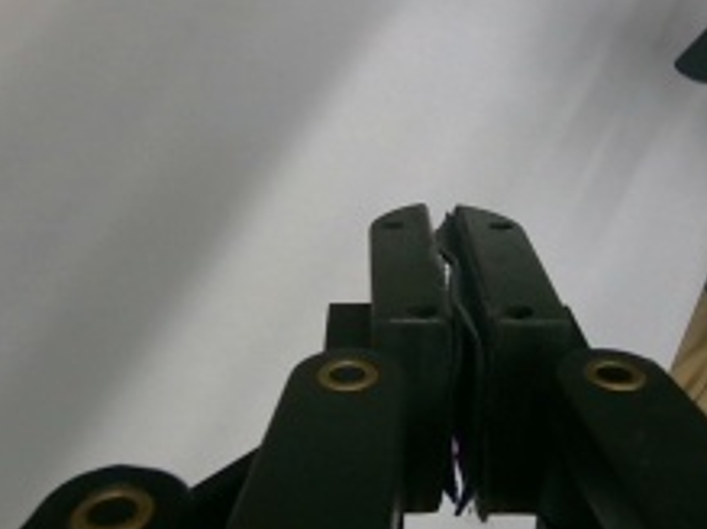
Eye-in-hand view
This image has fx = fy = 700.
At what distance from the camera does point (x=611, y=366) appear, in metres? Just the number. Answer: 0.08
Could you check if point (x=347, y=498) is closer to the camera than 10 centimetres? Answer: yes
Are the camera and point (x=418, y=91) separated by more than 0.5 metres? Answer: no
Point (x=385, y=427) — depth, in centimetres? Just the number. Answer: 7
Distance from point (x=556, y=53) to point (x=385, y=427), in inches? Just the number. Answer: 12
